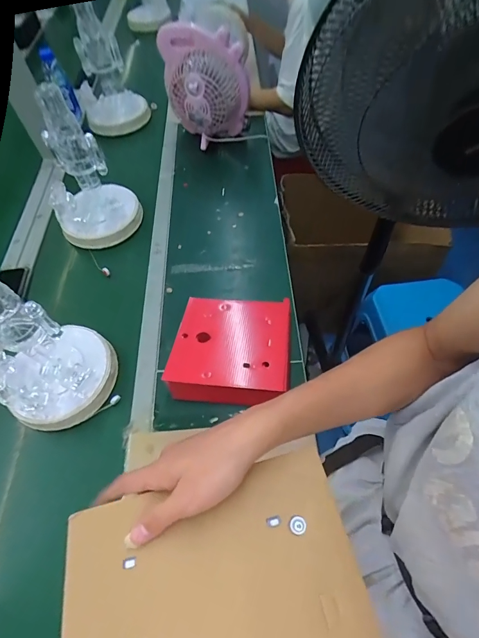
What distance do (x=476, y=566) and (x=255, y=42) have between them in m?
2.353

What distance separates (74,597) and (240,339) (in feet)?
1.670

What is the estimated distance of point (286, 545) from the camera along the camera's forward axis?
30.4cm

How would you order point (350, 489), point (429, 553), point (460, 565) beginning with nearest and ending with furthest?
point (460, 565) < point (429, 553) < point (350, 489)

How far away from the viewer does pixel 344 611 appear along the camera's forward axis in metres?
0.275

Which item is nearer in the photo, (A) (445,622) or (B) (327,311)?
(A) (445,622)

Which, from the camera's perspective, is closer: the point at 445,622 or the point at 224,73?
the point at 445,622

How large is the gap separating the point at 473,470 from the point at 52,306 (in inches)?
38.73

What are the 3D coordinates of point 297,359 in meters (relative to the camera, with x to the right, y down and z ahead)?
(0.119, 0.084, 0.743)

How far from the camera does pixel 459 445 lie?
21.7 cm

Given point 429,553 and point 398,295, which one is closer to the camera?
point 429,553

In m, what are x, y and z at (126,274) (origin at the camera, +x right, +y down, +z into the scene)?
(-0.299, -0.118, 0.960)

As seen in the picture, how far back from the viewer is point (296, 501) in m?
0.319

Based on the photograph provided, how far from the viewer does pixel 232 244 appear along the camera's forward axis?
956mm

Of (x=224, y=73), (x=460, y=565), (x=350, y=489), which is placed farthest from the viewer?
(x=224, y=73)

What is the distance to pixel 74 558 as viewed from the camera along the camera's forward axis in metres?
0.281

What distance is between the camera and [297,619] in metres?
0.272

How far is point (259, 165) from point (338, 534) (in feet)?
3.600

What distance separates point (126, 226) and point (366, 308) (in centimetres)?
78.2

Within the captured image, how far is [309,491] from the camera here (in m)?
0.322

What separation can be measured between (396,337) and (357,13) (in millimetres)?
281

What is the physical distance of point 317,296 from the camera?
125.8 cm

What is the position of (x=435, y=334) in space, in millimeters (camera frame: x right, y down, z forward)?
(184, 15, 339)
